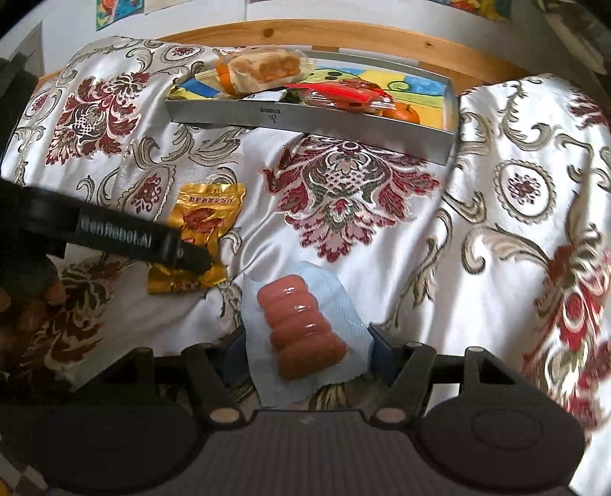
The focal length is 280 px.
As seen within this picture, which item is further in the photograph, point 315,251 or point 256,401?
point 315,251

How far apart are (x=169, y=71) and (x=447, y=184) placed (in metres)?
0.395

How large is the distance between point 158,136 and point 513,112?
43.6 centimetres

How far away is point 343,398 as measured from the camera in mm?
118

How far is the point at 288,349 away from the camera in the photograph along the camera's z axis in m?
0.123

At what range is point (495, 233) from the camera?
176 mm

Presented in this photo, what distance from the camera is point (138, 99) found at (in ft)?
0.919

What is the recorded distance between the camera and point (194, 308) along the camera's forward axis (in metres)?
0.176

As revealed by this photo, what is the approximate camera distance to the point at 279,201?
0.734ft

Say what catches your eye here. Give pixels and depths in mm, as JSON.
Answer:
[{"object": "gold packet", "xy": [202, 225], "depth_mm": 212}]

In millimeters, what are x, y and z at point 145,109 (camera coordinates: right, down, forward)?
(-209, -200, 279)

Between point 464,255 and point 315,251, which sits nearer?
point 464,255

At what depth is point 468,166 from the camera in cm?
20.4

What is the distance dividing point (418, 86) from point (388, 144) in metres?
0.226

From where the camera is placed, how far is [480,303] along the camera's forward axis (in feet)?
0.487

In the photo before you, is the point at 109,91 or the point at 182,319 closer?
the point at 182,319

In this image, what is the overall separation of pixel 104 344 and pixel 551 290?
27.8cm

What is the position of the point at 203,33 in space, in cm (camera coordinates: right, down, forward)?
(-21.3, -47.0, 40.1)
